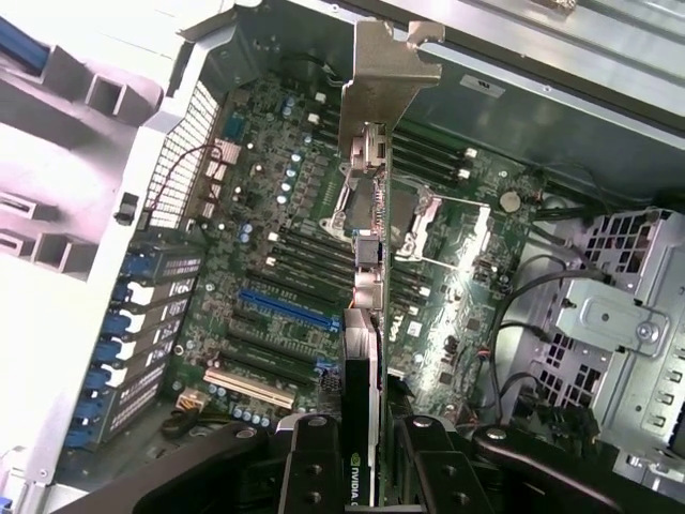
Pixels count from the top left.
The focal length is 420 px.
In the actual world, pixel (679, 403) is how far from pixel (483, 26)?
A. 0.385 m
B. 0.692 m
A
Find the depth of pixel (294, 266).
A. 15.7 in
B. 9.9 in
A
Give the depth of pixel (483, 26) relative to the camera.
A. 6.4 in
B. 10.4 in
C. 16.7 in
C
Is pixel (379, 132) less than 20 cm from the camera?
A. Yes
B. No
A
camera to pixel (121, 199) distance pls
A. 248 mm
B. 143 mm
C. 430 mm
A
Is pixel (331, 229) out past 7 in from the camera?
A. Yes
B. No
A
